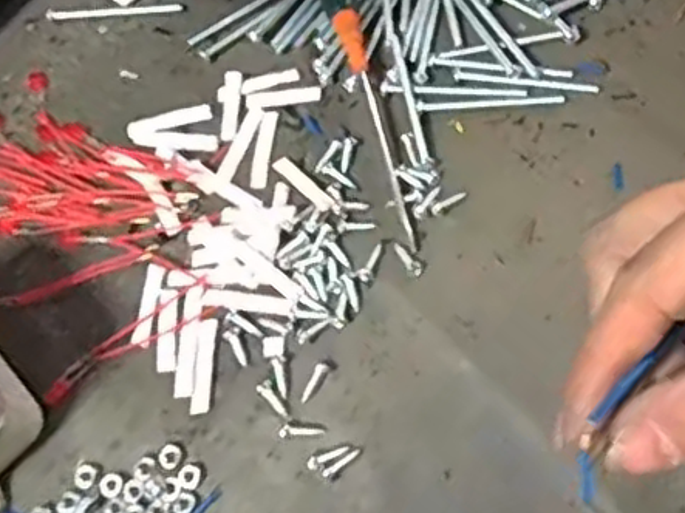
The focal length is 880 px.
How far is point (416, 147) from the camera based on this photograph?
1.079 ft

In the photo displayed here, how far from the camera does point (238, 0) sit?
0.37 metres

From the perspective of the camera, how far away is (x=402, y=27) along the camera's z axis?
34.7 centimetres

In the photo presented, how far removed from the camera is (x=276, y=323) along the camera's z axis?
0.32 metres

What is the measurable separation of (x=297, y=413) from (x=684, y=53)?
19.7 centimetres

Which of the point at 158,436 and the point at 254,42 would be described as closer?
the point at 158,436

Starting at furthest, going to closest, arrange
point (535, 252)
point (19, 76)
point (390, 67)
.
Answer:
1. point (19, 76)
2. point (390, 67)
3. point (535, 252)

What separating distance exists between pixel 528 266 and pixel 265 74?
13.2cm

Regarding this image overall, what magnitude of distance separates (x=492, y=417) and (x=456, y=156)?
96mm

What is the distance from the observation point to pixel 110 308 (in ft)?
1.10

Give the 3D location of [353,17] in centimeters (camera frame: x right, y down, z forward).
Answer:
(0.4, -9.5, 34.1)

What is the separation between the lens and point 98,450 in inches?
12.64

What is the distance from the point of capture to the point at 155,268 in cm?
33.6

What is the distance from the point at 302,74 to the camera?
35.1 centimetres

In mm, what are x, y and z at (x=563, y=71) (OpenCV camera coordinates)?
(86, -72, 328)

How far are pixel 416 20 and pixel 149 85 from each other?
0.11 meters

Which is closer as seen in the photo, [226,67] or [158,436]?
[158,436]

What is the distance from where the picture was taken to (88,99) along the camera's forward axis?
0.37 m

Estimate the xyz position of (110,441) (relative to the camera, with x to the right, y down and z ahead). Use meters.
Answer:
(-0.074, 0.059, 0.320)

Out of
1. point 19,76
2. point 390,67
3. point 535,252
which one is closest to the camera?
point 535,252

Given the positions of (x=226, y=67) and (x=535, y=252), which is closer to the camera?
(x=535, y=252)

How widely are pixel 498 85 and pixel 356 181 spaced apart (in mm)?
66
